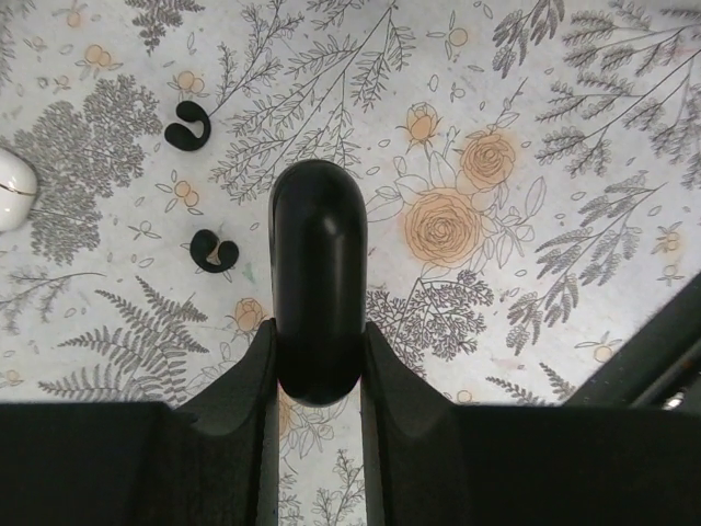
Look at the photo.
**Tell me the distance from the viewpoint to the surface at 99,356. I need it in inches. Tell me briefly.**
Around 10.9 inches.

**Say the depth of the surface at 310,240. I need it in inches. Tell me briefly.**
4.5 inches, roughly.

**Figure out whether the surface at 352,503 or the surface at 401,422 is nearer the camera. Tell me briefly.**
Looks like the surface at 401,422.

